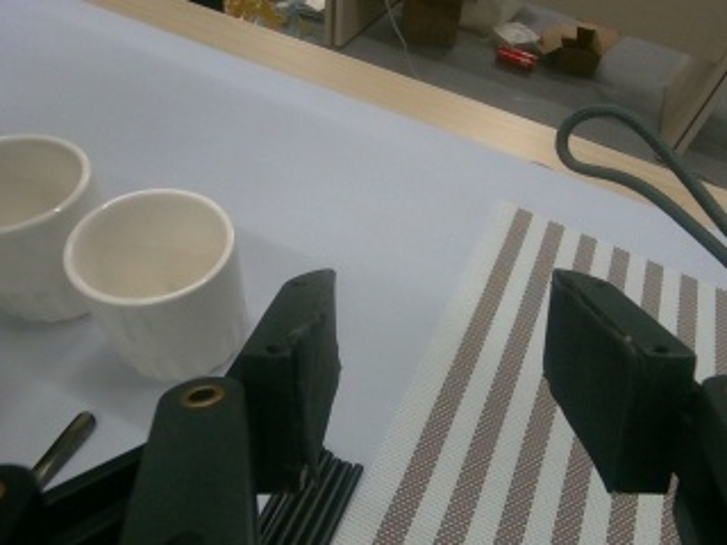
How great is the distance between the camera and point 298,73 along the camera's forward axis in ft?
1.441

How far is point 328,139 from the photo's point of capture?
0.362 metres

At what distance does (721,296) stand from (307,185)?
10.78 inches

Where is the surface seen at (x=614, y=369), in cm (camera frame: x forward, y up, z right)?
(7.2, -1.5, 3.8)

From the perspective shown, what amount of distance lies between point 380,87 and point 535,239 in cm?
21.3

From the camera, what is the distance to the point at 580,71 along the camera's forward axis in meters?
1.860

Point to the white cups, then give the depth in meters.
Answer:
(153,278), 0.248 meters

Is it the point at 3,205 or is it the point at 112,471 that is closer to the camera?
the point at 112,471

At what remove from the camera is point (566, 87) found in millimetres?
1786

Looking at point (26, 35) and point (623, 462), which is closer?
point (623, 462)

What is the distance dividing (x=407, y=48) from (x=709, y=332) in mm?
1808

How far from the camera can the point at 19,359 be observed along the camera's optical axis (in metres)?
0.239

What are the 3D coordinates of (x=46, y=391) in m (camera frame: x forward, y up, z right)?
(0.231, -0.054, -0.142)

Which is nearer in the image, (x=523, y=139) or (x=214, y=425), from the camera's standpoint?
(x=214, y=425)

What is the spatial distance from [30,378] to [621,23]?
1.611m

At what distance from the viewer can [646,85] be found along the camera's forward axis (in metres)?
1.854

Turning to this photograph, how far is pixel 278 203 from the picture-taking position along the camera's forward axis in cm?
31.7

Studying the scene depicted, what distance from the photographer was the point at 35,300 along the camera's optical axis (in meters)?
0.233
